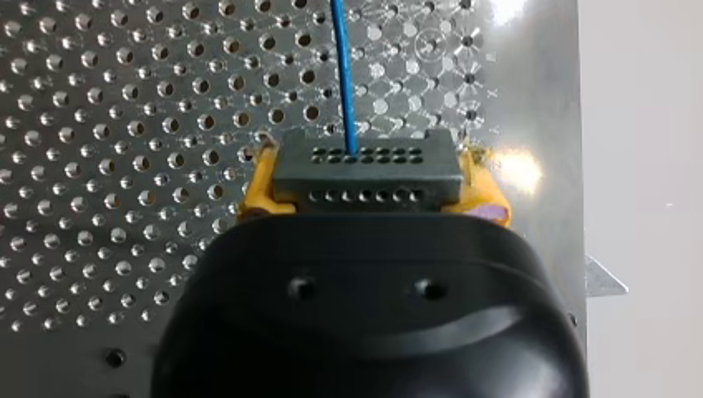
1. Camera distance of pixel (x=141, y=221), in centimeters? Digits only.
29.2
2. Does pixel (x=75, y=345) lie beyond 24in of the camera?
No.
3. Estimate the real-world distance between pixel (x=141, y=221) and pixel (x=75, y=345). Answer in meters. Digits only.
0.089
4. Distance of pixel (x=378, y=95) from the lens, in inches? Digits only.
11.1
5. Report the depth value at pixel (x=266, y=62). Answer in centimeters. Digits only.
27.9
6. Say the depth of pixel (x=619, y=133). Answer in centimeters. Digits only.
29.4
